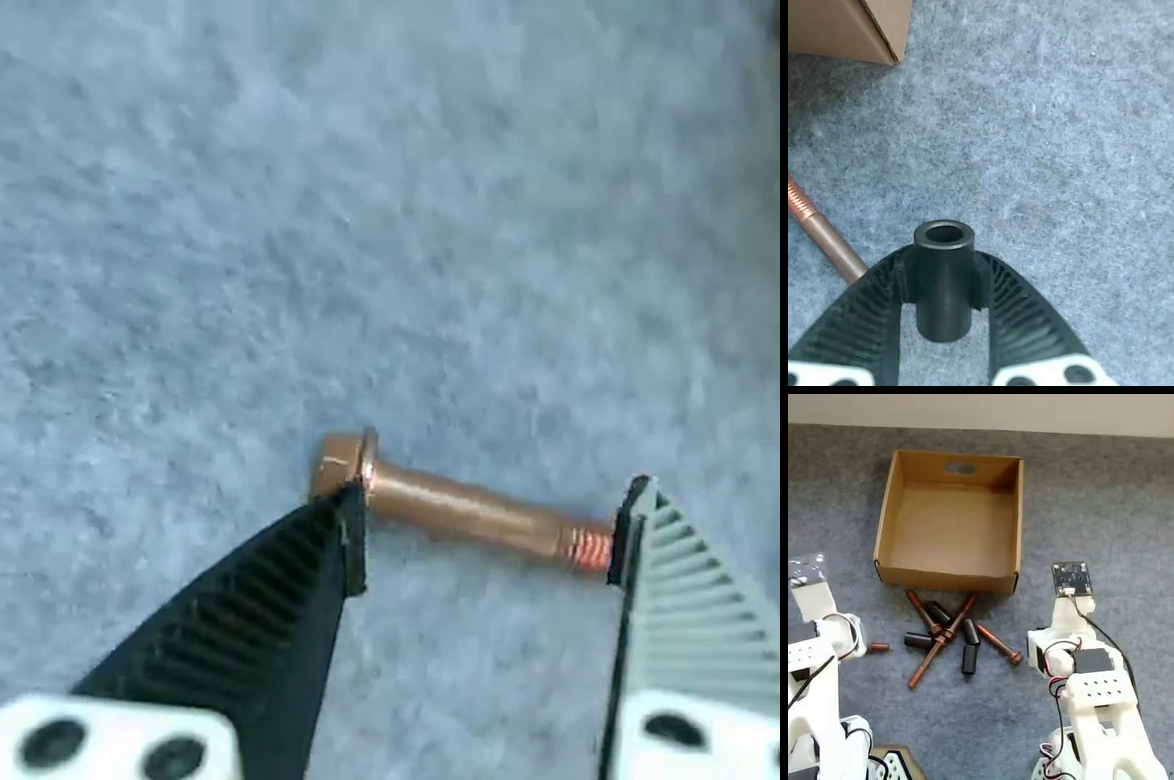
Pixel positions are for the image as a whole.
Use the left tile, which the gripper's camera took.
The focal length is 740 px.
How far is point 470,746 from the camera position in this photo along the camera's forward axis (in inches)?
5.46

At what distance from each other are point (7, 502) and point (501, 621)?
3.53 inches

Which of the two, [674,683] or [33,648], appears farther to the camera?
[33,648]

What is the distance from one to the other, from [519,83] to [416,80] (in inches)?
0.63

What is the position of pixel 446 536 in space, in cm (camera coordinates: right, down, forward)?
(1.0, 2.6, 12.9)

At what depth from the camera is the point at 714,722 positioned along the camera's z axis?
7.5cm

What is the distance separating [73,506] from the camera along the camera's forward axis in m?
0.129

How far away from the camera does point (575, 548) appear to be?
0.126 metres

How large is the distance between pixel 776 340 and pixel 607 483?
0.122 ft

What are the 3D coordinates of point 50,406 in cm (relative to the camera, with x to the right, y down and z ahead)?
(-5.8, 0.3, 12.6)

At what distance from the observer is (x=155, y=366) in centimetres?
12.5

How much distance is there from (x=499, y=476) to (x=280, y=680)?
0.187ft

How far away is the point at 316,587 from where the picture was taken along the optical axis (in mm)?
101

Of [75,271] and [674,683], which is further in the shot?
[75,271]

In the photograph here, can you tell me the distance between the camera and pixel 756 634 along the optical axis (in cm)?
8.8

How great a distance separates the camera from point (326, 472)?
0.125 m

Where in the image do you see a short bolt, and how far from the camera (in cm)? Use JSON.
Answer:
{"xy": [450, 508], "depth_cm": 12.4}
